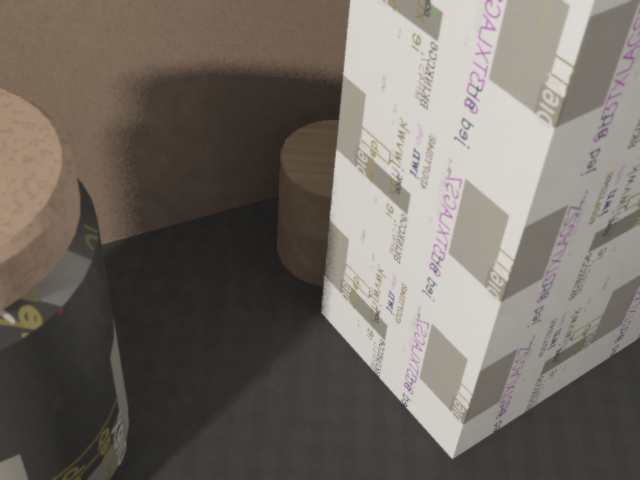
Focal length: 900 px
the spot at (498, 254) depth (inches)	8
the spot at (382, 155) depth (inches)	9
the spot at (545, 286) depth (inches)	9
the spot at (272, 196) depth (inches)	13
the spot at (478, 187) depth (inches)	8
the spot at (506, 47) depth (inches)	7
distance from camera to the spot at (478, 312) (inches)	9
estimated 3D distance, the spot at (545, 286) to the spot at (272, 196) (inches)	5
